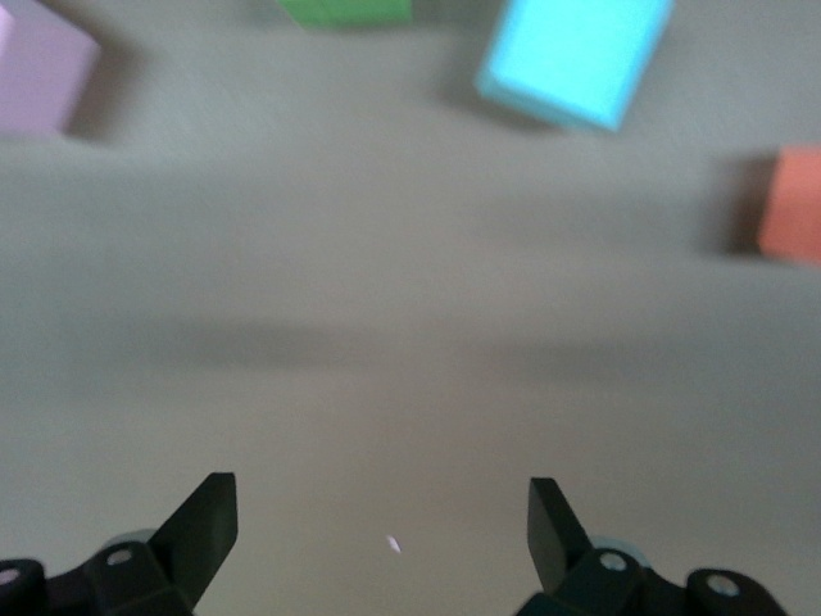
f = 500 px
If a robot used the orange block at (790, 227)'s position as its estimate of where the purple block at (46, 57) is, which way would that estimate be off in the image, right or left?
right
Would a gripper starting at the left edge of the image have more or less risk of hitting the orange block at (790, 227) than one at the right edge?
less
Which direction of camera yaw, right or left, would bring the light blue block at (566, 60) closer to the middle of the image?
right
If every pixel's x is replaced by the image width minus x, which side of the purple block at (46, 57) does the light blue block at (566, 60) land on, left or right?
left
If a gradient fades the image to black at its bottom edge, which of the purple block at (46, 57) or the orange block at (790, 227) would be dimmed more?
the orange block
